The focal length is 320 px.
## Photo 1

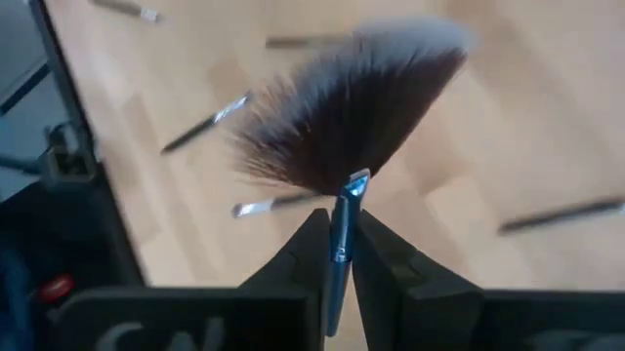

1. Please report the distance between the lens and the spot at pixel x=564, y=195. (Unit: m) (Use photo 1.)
Depth: 0.248 meters.
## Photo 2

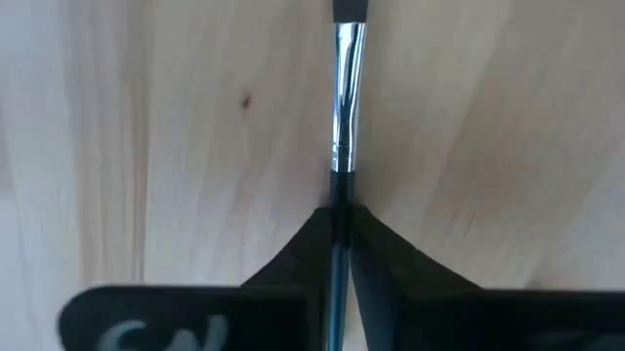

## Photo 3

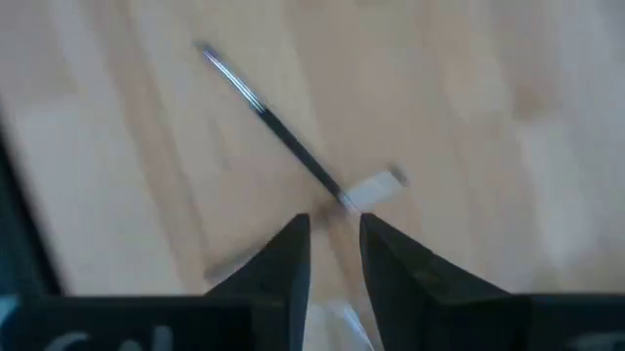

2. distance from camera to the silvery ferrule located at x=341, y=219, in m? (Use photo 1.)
Around 0.096 meters.
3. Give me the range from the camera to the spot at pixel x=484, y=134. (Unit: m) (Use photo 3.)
Around 0.229 meters.
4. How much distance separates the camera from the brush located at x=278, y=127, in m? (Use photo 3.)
Roughly 0.215 meters.
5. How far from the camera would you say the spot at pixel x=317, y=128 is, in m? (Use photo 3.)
Depth: 0.218 meters.
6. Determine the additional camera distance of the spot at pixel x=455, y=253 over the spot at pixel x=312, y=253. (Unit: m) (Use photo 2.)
About 0.027 meters.
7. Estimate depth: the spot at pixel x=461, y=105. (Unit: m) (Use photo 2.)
That's 0.081 meters.
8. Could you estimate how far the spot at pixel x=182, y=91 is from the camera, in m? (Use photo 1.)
Roughly 0.383 meters.
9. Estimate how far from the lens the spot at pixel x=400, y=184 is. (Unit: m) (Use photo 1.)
Roughly 0.293 meters from the viewpoint.
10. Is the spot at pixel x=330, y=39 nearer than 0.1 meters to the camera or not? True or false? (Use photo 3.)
False
